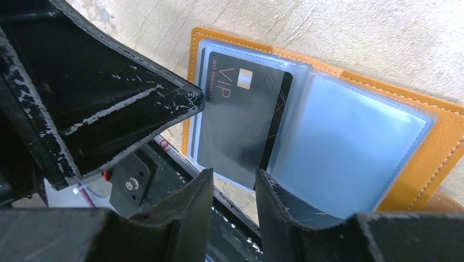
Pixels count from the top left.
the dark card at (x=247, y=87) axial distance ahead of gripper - 3.9 centimeters
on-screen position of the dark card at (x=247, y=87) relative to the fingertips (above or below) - Above
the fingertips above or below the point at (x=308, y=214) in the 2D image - Above
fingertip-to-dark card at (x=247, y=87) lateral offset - Right: 0.8 centimeters
